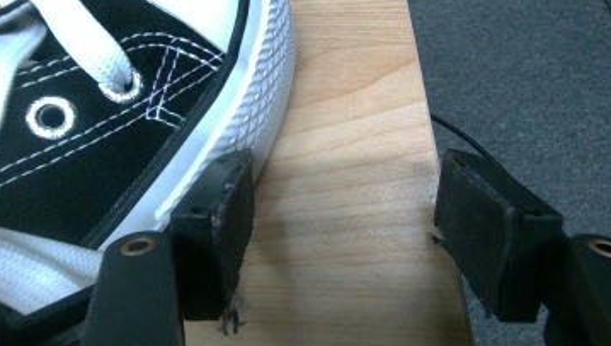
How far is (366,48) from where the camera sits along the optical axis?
15.3 centimetres

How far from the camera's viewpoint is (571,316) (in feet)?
0.206

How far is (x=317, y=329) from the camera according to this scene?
0.106 meters

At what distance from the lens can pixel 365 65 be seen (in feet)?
0.486

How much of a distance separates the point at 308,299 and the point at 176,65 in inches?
3.08

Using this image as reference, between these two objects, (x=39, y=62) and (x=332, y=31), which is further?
(x=332, y=31)

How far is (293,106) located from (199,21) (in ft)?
0.147

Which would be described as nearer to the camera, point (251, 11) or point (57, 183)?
point (57, 183)

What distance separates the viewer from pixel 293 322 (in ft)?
0.354

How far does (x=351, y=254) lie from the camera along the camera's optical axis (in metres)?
0.114

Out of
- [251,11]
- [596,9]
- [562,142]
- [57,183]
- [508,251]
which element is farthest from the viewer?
[596,9]

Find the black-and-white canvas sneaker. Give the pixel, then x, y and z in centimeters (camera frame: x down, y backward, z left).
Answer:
(77,111), at (-1.6, -9.6, 5.9)

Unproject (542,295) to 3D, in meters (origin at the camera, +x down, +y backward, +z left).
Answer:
(0.024, -0.071, -0.046)

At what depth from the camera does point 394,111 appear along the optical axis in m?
0.137

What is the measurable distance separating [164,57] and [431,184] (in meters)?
0.092

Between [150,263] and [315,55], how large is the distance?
116 millimetres

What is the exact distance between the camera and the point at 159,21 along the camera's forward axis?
0.354 ft

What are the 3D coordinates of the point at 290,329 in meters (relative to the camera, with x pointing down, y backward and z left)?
(0.045, -0.107, 0.004)
